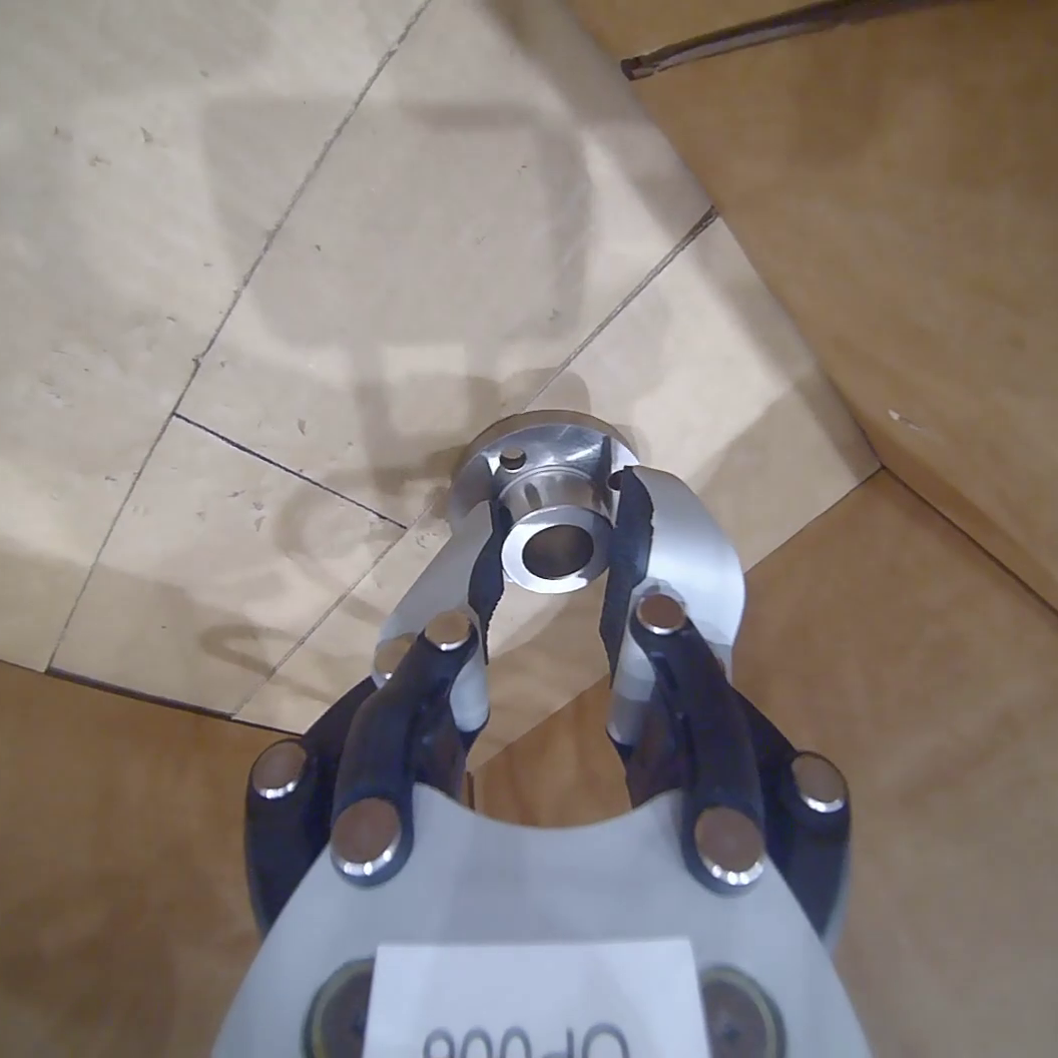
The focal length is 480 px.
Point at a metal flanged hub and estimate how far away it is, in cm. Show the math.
Location: (549, 468)
Endpoints: (512, 580), (562, 411)
Span in the image = √((562 − 512)² + (580 − 411)²) = 176 px
Actual span ≈ 4.4 cm
Distance = focal length × actual span ÷ span in the image = 480 × 4.4 ÷ 176 = 12.0 cm
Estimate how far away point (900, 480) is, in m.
0.153
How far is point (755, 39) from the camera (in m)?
0.046
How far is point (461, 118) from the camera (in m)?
0.082
